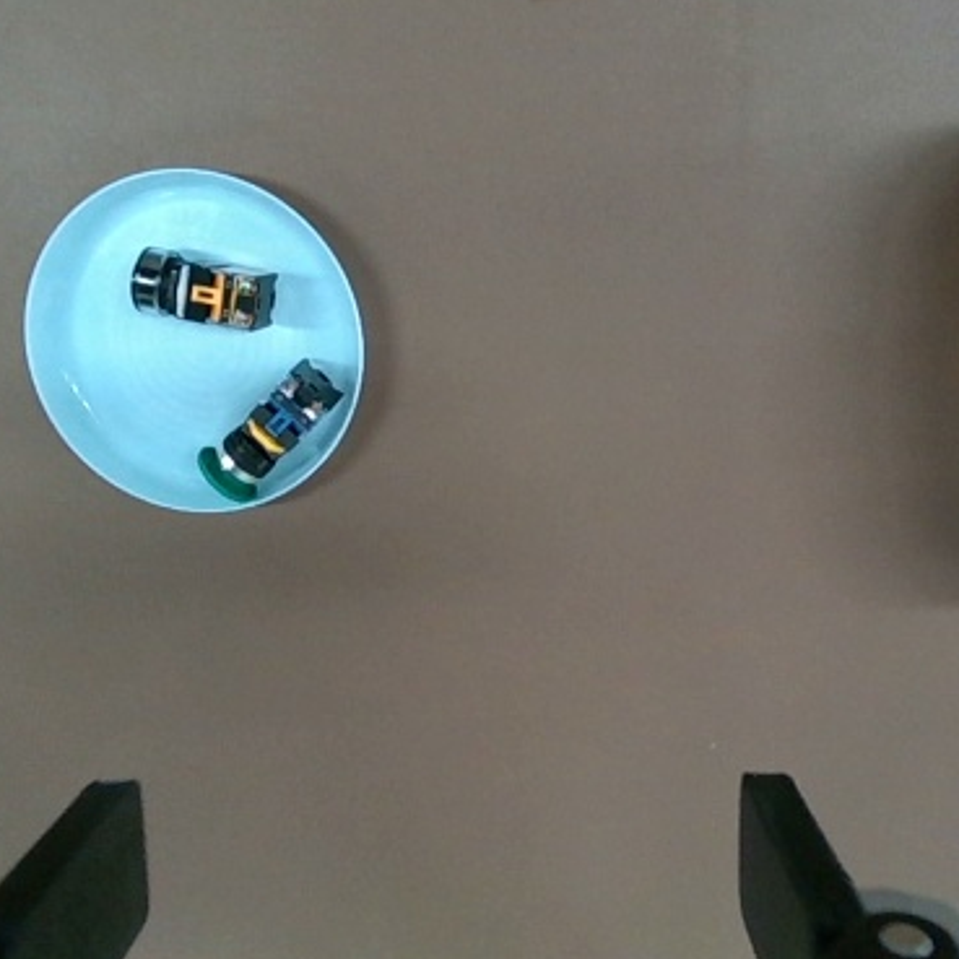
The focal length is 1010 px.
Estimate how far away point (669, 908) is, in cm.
60.6
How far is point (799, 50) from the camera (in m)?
0.50
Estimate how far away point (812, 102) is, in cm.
50.1
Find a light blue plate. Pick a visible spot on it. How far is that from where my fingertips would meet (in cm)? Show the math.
Where the fingertips would meet: at (449, 794), depth ≈ 16.4 cm
Light blue plate: at (136, 388), depth ≈ 56.0 cm
Ahead = object depth - fingertip depth = 56.0 - 16.4 = 39.6 cm
Right of the fingertips ≈ -19.9 cm
Down from the fingertips ≈ -7.6 cm
Total distance = √(ahead² + right² + down²) = √(39.6² + (-19.9)² + (-7.6)²) = 45.0 cm
